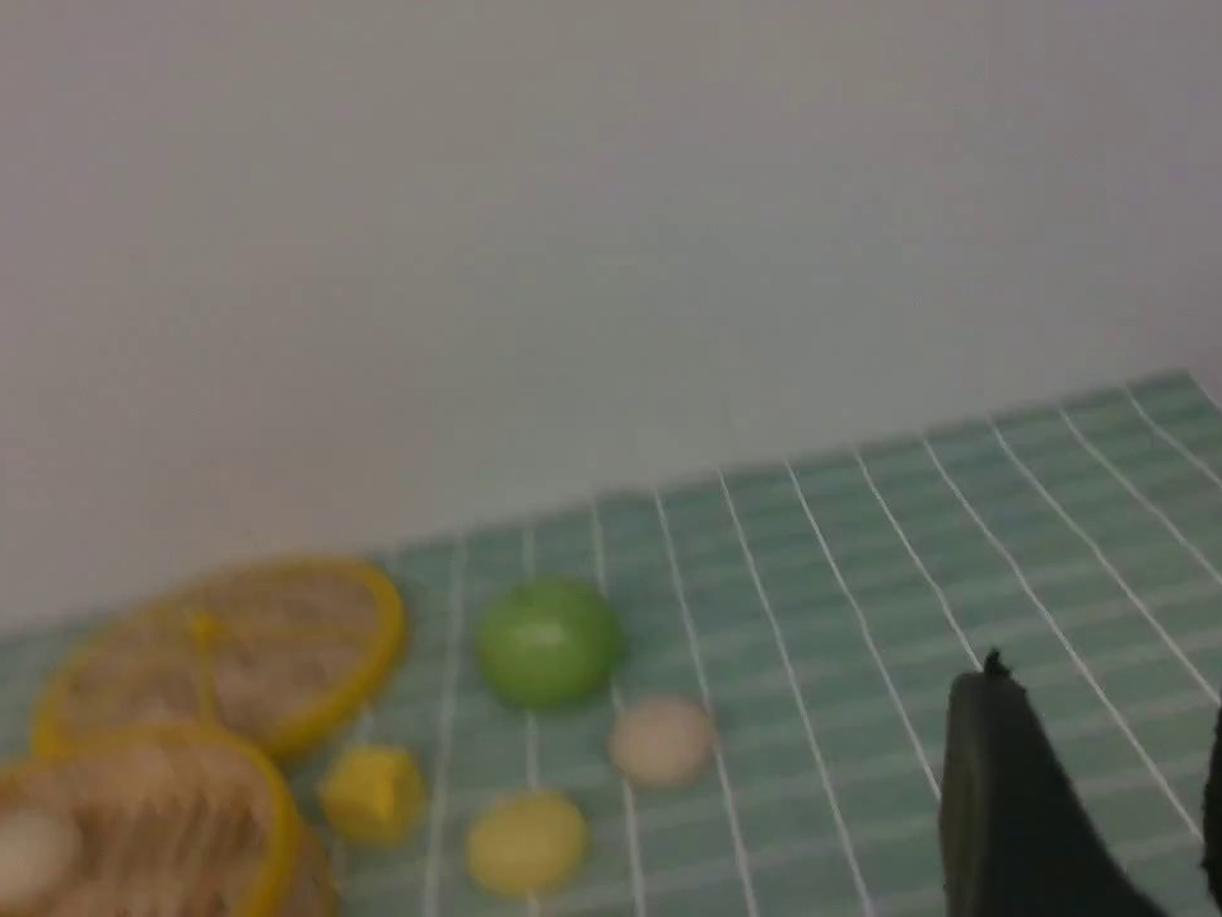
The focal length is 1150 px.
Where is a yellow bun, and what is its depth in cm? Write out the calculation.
Location: (526, 841)
Endpoints: (468, 865), (588, 828)
Size in pixels = sqrt((588 - 468)^2 + (865 - 828)^2) = 126 px
Real size ≈ 5.8 cm
Depth = focal length * real size / size in pixels = 1150 * 5.8 / 126 = 52.9 cm
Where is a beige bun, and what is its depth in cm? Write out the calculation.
Location: (658, 739)
Endpoints: (609, 741), (716, 741)
Size in pixels = 716 - 609 = 107 px
Real size ≈ 5.5 cm
Depth = focal length * real size / size in pixels = 1150 * 5.5 / 107 = 59.1 cm
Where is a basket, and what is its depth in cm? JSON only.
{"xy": [243, 778], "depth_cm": 57.6}
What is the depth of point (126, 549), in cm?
82.0
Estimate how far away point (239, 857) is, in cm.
55.6
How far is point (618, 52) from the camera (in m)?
0.667
